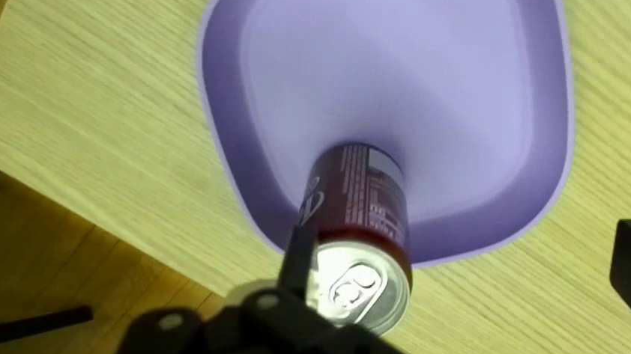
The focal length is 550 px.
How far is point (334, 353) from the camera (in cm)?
9.0
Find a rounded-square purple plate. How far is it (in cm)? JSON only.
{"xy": [396, 31], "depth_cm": 28.9}
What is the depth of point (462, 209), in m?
0.331
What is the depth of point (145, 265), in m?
1.246
